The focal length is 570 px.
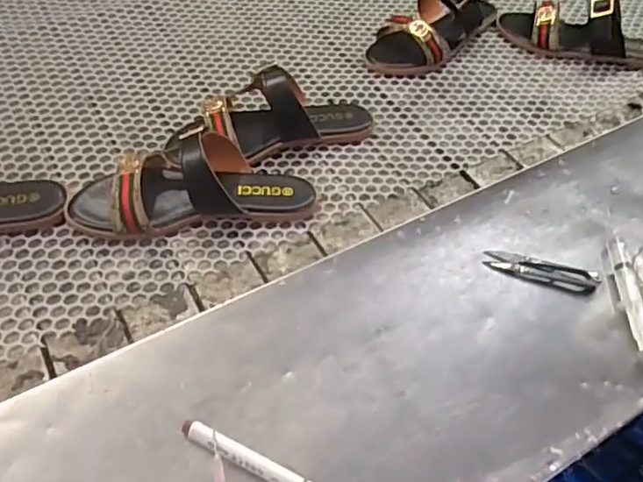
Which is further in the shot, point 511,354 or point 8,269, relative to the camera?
point 8,269

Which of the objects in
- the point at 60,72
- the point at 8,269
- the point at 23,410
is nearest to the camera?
the point at 23,410

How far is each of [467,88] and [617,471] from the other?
1.545 feet

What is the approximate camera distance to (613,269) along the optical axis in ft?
1.750

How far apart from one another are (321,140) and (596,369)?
1.209 ft

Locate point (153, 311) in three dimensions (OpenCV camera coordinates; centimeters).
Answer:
(-15.2, 6.4, 51.4)

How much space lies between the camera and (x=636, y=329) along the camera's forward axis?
48.4 cm

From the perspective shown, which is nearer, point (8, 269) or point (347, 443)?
point (347, 443)

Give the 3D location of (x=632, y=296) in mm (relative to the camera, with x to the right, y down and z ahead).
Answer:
(275, 49, 504)

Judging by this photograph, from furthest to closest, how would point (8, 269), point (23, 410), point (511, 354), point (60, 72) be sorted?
point (60, 72) → point (8, 269) → point (511, 354) → point (23, 410)

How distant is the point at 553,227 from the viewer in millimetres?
562

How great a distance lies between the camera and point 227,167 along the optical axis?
1.908 ft

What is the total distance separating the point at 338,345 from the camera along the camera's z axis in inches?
18.41

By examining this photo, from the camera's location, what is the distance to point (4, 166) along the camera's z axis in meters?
0.608

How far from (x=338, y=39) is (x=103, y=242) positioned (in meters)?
0.440

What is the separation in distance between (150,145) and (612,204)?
1.642ft

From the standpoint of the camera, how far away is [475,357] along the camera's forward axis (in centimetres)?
46.9

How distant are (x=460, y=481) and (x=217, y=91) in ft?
1.727

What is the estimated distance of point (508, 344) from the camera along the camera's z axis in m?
0.478

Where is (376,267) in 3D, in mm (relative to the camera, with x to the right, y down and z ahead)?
(49, 24, 510)

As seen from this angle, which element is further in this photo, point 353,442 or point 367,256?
point 367,256

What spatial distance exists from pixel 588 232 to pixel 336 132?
0.292 m

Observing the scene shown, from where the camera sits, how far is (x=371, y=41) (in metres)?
0.801
